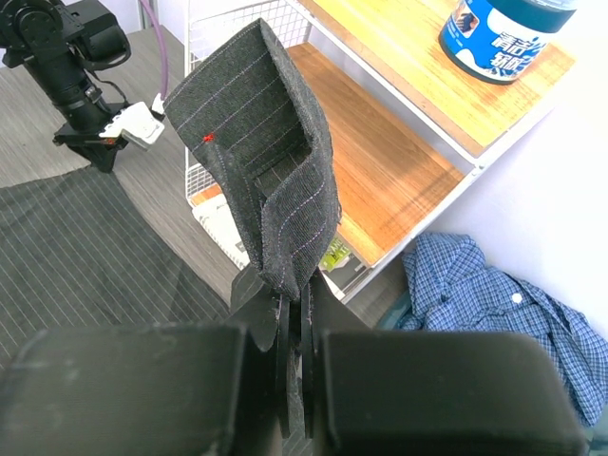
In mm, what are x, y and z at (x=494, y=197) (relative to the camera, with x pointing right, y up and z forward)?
(257, 41, 502)

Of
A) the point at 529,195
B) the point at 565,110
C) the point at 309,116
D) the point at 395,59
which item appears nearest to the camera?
the point at 309,116

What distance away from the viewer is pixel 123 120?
493mm

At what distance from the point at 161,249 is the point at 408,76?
455mm

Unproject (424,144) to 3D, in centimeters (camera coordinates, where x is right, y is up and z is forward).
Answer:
(14.5, 10.1, 45.5)

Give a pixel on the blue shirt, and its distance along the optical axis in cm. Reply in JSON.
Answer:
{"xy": [495, 285], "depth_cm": 52.5}

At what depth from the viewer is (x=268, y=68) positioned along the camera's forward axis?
5.47 inches

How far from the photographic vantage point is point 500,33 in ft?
0.74

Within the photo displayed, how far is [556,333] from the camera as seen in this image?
501mm

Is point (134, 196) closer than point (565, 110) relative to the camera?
No

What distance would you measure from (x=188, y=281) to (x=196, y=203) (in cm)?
13.2

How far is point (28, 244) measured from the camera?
1.705ft

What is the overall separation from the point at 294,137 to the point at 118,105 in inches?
18.50

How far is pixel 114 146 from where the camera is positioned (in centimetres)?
52.0

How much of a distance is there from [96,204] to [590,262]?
69.6 cm

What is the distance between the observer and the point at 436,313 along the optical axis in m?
0.49

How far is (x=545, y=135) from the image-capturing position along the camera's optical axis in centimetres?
41.5

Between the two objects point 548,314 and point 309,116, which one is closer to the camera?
point 309,116
